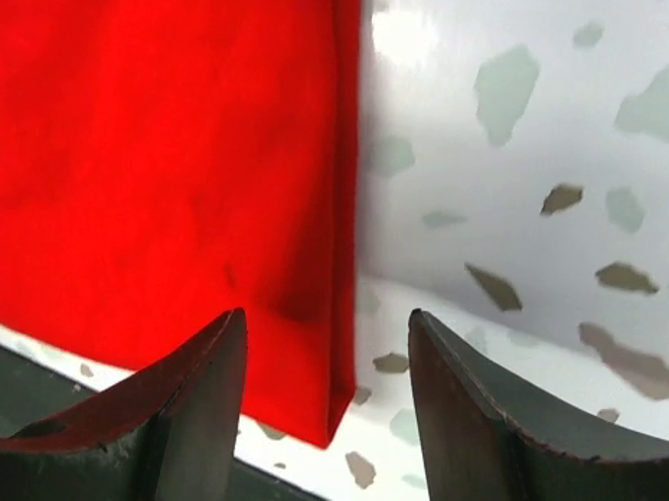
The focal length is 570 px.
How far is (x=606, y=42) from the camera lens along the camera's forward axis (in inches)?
4.31

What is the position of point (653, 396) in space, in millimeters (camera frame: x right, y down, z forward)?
(83, 38, 146)

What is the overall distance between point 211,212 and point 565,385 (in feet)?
0.360

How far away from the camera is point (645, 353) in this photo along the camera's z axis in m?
0.141

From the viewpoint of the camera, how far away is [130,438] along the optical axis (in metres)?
0.064

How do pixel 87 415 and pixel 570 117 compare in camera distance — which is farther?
pixel 570 117

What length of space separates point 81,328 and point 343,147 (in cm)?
13.6

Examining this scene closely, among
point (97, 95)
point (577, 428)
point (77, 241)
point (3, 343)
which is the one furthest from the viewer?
point (3, 343)

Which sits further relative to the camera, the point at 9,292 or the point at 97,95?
the point at 9,292

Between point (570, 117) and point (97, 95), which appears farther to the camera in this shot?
point (97, 95)

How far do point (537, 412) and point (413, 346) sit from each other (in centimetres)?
5.9

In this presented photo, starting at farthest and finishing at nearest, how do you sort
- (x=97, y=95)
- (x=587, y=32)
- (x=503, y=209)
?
(x=97, y=95) > (x=503, y=209) > (x=587, y=32)

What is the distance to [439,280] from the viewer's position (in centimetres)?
15.7

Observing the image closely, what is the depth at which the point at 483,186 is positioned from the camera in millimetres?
137

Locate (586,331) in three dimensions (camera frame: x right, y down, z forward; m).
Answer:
(0.064, 0.021, 0.145)

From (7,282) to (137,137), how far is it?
0.358ft

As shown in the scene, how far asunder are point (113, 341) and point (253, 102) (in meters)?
0.119

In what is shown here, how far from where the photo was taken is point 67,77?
16.0 centimetres

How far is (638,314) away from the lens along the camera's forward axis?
13.6 cm

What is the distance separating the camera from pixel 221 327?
12.4 cm

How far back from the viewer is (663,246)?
125 millimetres

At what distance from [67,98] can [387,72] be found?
0.096 m

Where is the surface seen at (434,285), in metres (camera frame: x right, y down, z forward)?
(0.028, 0.010, 0.158)
